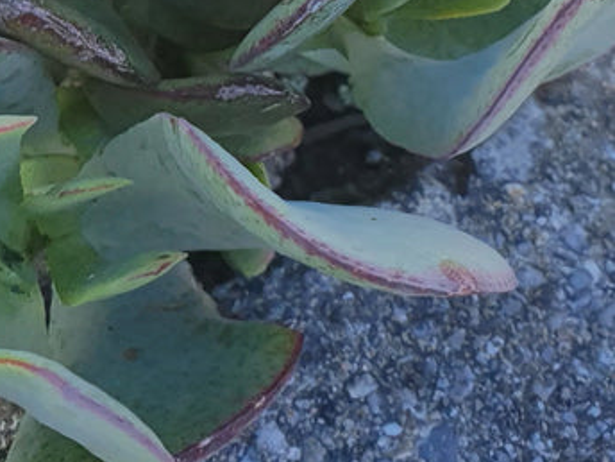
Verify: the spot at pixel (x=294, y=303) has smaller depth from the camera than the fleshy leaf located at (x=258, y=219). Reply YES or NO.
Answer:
NO
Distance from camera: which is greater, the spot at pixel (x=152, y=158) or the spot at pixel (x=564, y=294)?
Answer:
In this photo, of the spot at pixel (x=152, y=158) and the spot at pixel (x=564, y=294), the more distant one is the spot at pixel (x=564, y=294).
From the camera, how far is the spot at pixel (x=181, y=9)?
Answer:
The camera depth at the spot at pixel (x=181, y=9) is 0.420 meters.
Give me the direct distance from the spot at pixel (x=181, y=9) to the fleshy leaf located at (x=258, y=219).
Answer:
Straight-line distance, the spot at pixel (x=181, y=9) to the fleshy leaf located at (x=258, y=219): 0.103 meters.
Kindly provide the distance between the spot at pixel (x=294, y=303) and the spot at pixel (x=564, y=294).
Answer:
The spot at pixel (x=294, y=303) and the spot at pixel (x=564, y=294) are 0.076 meters apart.
